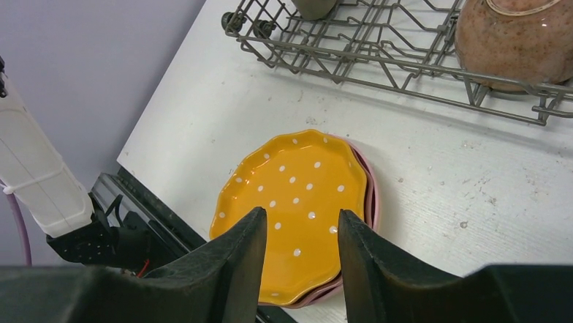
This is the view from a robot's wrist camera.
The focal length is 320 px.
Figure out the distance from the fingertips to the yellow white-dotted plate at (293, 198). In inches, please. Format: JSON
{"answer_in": 8.2}
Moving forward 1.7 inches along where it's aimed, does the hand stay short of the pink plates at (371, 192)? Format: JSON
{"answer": true}
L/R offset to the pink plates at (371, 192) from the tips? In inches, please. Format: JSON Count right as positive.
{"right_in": 2.6}
